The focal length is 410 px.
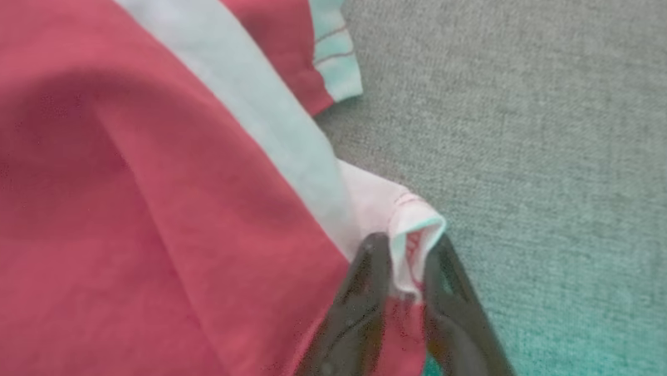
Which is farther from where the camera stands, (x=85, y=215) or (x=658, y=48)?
(x=658, y=48)

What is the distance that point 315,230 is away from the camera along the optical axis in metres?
0.09

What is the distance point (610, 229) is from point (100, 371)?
0.374 ft

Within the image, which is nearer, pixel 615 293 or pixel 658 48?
pixel 615 293

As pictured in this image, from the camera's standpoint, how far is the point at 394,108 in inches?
4.37

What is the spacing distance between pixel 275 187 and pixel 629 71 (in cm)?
10.3

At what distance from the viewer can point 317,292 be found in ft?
0.28

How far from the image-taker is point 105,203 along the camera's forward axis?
87mm

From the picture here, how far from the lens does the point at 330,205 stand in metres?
0.09

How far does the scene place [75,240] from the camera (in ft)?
0.29

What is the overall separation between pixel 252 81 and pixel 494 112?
0.06 meters

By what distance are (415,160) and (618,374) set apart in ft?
0.22

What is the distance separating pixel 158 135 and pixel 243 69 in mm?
21

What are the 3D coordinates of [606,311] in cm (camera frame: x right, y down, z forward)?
(6.2, 2.8, 8.3)

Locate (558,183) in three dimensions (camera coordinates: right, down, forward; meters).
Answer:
(0.056, -0.001, 0.096)

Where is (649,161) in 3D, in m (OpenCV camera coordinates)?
(0.082, -0.007, 0.095)

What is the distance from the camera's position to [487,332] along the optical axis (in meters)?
0.07

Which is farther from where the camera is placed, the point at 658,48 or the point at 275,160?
the point at 658,48

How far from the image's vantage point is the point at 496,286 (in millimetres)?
89

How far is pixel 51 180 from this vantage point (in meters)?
0.09
